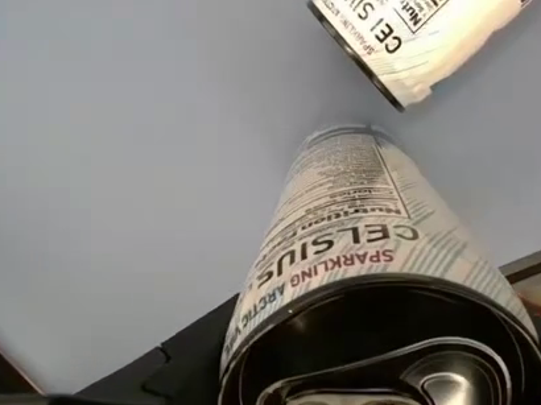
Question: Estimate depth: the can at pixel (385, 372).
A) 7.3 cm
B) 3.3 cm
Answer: A)

